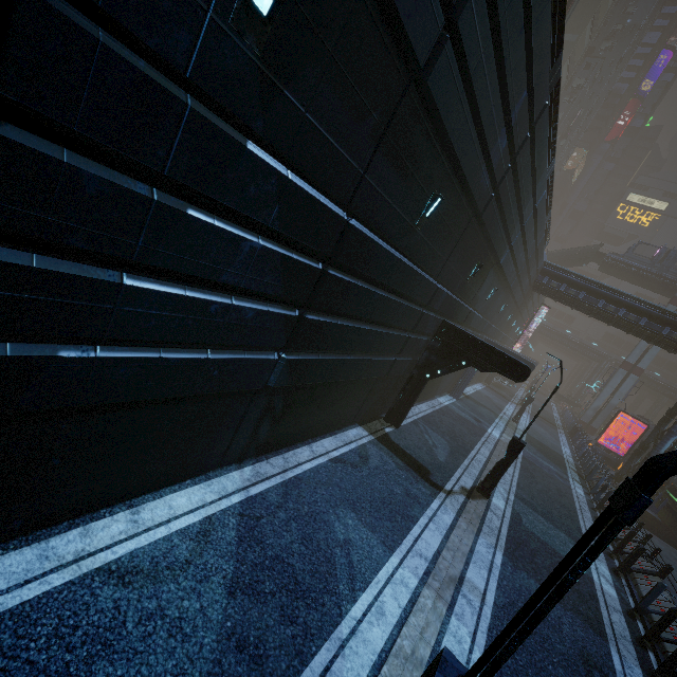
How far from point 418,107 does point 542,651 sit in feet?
36.8

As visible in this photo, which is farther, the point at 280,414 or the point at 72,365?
the point at 280,414

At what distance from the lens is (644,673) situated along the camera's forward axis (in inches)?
320

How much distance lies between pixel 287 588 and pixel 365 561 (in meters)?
2.02

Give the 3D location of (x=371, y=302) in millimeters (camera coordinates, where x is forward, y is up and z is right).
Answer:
(8125, 876, 800)

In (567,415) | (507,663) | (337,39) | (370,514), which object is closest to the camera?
(337,39)

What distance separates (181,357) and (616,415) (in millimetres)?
37621

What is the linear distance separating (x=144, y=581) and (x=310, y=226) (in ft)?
18.7

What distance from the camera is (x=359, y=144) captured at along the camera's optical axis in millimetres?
5422

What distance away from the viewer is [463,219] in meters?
10.3

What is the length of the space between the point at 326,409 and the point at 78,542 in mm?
6230

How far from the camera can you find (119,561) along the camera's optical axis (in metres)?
4.89

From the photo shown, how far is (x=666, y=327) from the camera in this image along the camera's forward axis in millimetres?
22688

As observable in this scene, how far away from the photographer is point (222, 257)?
14.4 ft

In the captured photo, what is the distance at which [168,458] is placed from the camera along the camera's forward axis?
235 inches

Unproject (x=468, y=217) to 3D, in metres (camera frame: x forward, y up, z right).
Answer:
(10.43, 3.73, 3.99)

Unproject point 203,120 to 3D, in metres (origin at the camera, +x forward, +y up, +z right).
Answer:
(3.38, 2.18, -1.34)

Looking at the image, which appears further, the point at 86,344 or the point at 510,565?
the point at 510,565

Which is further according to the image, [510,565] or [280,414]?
[510,565]

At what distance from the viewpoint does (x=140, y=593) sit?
15.3ft

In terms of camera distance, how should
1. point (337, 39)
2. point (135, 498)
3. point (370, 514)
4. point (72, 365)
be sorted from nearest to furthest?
point (72, 365)
point (337, 39)
point (135, 498)
point (370, 514)

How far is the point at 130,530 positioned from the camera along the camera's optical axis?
17.6 ft

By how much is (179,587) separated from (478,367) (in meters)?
11.3
